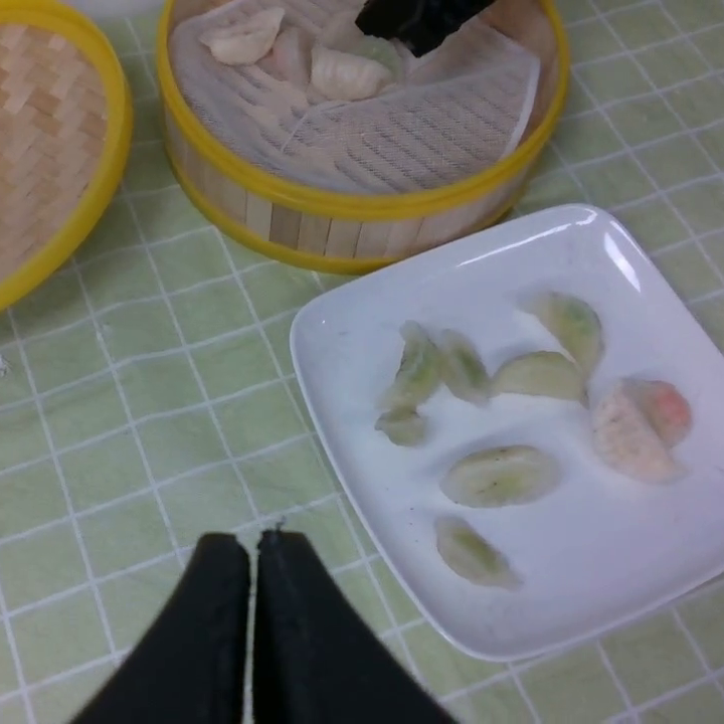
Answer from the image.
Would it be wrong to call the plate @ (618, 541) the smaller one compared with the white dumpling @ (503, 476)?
yes
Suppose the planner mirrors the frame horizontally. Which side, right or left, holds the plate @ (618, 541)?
left
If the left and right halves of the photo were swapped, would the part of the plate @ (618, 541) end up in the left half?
yes
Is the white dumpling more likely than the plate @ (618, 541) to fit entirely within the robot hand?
yes
